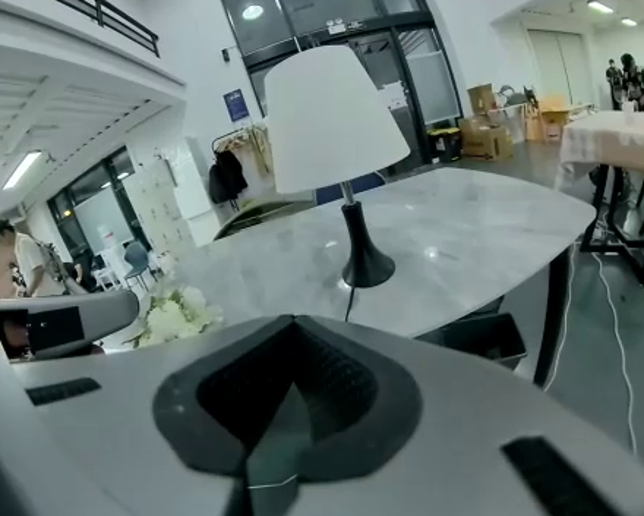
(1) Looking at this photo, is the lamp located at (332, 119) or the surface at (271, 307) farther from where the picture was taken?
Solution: the surface at (271, 307)
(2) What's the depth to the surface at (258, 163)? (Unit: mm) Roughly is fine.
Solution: 2954 millimeters
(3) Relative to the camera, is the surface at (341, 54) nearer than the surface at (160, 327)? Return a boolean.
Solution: true
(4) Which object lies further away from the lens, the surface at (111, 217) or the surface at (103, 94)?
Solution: the surface at (111, 217)
